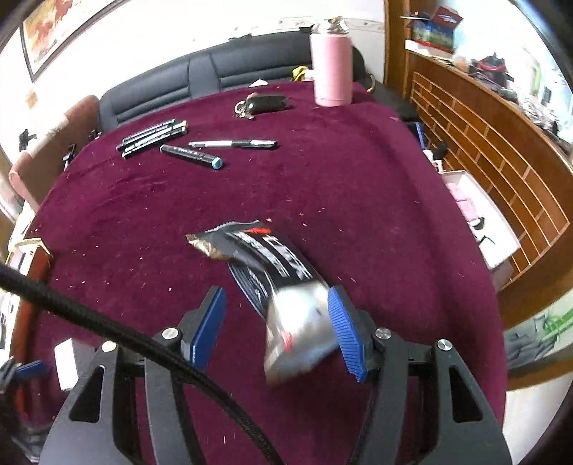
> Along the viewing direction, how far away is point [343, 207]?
About 20.6 centimeters.
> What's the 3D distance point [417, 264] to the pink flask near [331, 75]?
roughly 31.9 centimeters
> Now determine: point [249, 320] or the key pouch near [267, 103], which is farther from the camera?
It would be the key pouch near [267, 103].
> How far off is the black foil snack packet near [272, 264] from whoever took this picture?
Roughly 15.1 centimeters.
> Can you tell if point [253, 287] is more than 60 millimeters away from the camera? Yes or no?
yes
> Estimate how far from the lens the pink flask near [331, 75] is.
About 28.9 centimeters from the camera.
